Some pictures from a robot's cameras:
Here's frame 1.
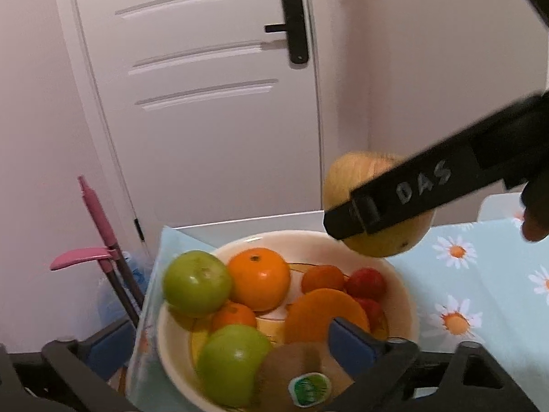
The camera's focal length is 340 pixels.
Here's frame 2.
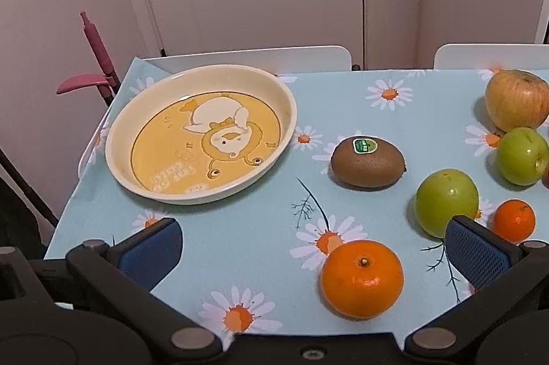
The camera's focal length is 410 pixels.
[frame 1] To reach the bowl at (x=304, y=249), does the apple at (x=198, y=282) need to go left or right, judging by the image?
Right.

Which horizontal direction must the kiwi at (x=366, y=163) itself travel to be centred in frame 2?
Left.

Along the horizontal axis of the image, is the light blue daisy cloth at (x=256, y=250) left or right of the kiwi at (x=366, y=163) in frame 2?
Left.

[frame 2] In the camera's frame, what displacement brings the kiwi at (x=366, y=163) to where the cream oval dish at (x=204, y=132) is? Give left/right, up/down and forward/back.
0.162 metres left, 0.025 metres up, 0.080 metres forward.

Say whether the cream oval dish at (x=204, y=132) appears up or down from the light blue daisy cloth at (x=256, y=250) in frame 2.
Up.

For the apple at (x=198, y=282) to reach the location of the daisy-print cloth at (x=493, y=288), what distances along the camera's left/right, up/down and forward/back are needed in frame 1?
0.286 metres right, 0.016 metres down, 0.020 metres forward.

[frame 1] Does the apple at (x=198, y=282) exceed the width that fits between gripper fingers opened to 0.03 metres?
Yes.

